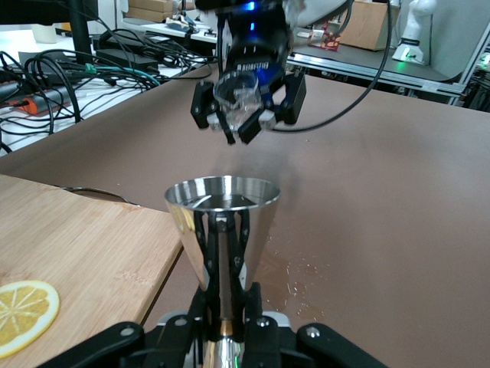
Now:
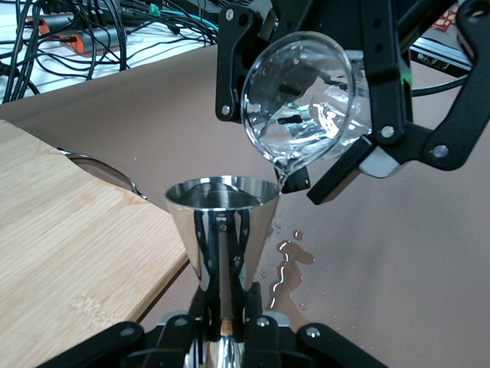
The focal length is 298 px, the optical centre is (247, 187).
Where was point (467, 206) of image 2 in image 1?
[374, 170]
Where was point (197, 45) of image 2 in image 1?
[135, 92]
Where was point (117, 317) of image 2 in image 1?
[150, 277]
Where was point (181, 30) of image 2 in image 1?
[117, 81]
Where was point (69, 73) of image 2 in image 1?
[30, 132]
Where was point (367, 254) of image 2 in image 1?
[312, 212]
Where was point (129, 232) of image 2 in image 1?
[137, 228]
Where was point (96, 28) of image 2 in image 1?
[45, 90]
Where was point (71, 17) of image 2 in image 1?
[17, 84]
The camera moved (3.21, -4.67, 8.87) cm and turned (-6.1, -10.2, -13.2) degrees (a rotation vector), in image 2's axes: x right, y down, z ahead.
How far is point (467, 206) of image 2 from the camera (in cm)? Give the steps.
Match in image 1: (374, 170)
Lens distortion: small
Corrected for the turn = (374, 170) rotated by (6.1, 10.2, 13.2) degrees = (448, 174)
Shift in y = 174 − 206 = -32 px
Pixels from centre = 174 − 187 = -13 px
Depth = (focal length × move down − pixels from centre × move ahead) / shift = (298 × (-4.67) − (-13) × 8.87) / (-32) = (-1391.66 − (-115.31)) / (-32) = -1276.35 / (-32) = 39.9 cm
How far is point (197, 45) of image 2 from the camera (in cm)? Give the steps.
Match in image 1: (135, 92)
Lens distortion: small
Corrected for the turn = (135, 92) rotated by (6.1, 10.2, 13.2) degrees = (216, 43)
Shift in x = 216 − 197 = 19 px
Pixels from centre = 216 − 247 = -31 px
Depth = (focal length × move right − pixels from centre × move ahead) / shift = (298 × 3.21 − (-31) × 8.87) / 19 = (956.58 − (-274.97)) / 19 = 1231.55 / 19 = 64.8 cm
